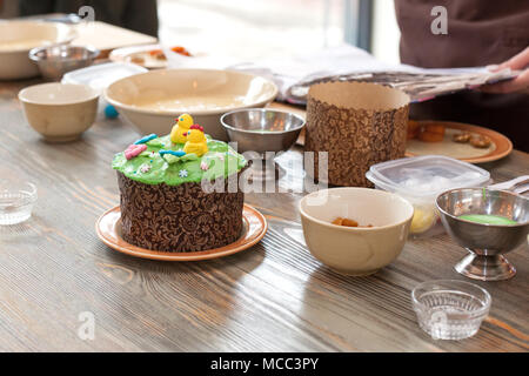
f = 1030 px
larger camera distance the plastic container with lid at (426, 185) or the small beige cup at (355, 239)	the plastic container with lid
the easter cake breadth	131 millimeters
the orange ceramic plate at (120, 244) length	180 millimeters
